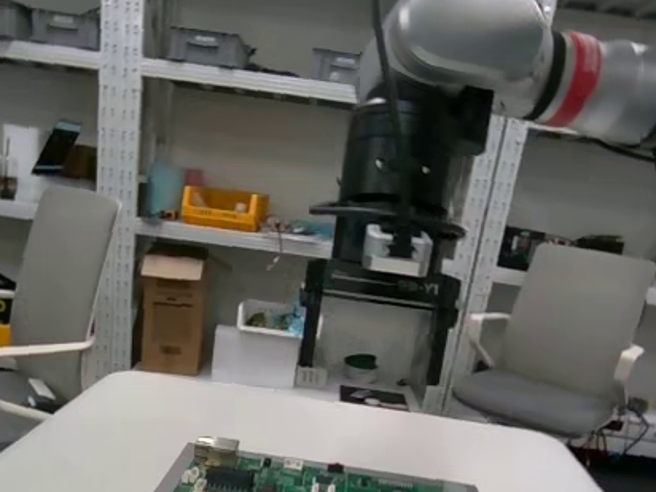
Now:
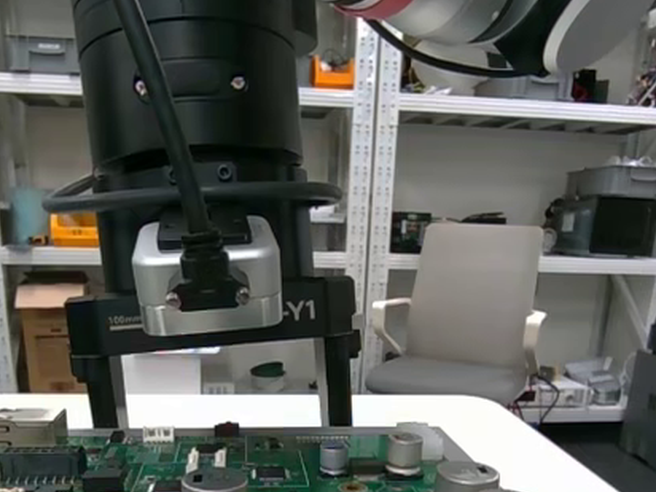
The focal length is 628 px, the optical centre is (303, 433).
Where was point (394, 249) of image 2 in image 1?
[501, 263]
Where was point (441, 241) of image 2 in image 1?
[550, 264]
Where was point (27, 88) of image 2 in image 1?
[180, 76]
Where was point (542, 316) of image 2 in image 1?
[639, 351]
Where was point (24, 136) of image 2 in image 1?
[171, 116]
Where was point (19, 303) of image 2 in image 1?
[145, 271]
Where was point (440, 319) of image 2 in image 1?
[534, 338]
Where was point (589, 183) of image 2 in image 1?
out of view
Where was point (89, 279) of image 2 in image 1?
[209, 256]
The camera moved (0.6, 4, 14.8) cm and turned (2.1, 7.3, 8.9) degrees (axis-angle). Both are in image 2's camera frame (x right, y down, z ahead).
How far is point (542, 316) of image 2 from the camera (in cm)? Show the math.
Match in image 1: (639, 351)
Lens distortion: small
Corrected for the turn = (639, 351) rotated by (-2.1, -7.3, -8.9) degrees = (527, 336)
Shift in y = 336 - 316 = 20 px
Pixels from centre = 336 - 433 = -97 px
Depth = (focal length * move down - pixels from centre * move ahead) / shift = (628 * 4 - (-97) * 14.8) / 20 = (2512 - (-1435.6)) / 20 = 3947.6 / 20 = 197.4 cm
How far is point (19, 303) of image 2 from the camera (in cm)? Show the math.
Match in image 1: (145, 271)
Lens distortion: small
Corrected for the turn = (145, 271) rotated by (-2.1, -7.3, -8.9) degrees = (36, 322)
Shift in y = 322 - 303 = 19 px
Pixels from centre = 322 - 433 = -111 px
Depth = (focal length * move down - pixels from centre * move ahead) / shift = (628 * 4 - (-111) * 14.8) / 19 = (2512 - (-1642.8)) / 19 = 4154.8 / 19 = 218.7 cm
